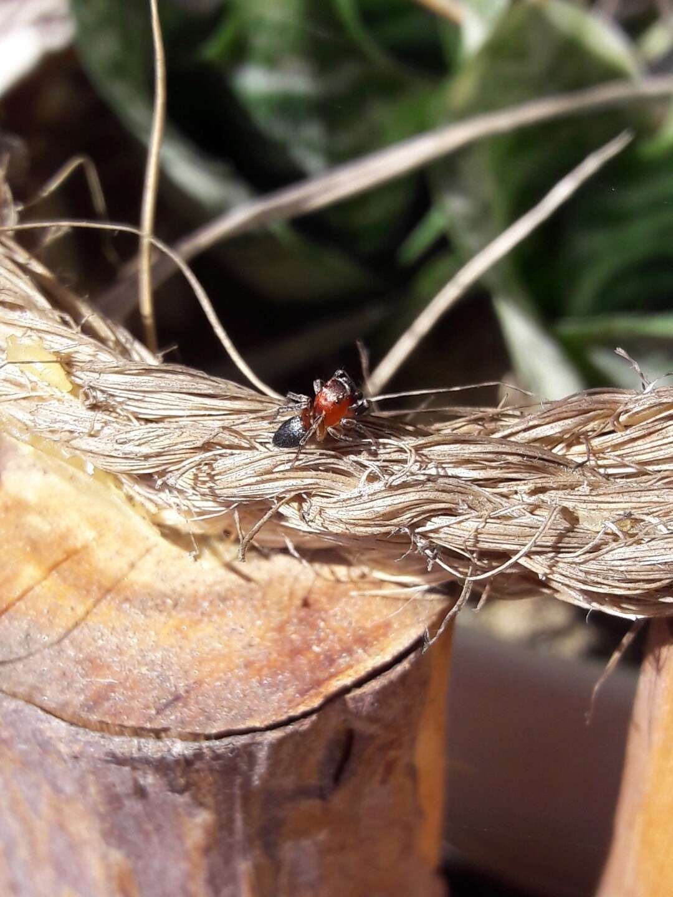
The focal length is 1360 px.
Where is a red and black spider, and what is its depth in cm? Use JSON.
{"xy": [320, 412], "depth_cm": 6.4}
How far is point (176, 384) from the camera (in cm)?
6.3
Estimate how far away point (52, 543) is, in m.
0.068
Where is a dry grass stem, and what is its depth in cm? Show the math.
Position in the image: (493, 258)
Opposite edges: (369, 384), (627, 131)
Span in pixels = √((627 - 369)² + (384 - 131)²) = 361 px
Real span ≈ 2.1 cm
Depth = focal length · real span / span in pixels = 1360 · 2.1 / 361 = 7.9 cm
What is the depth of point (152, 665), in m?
0.065
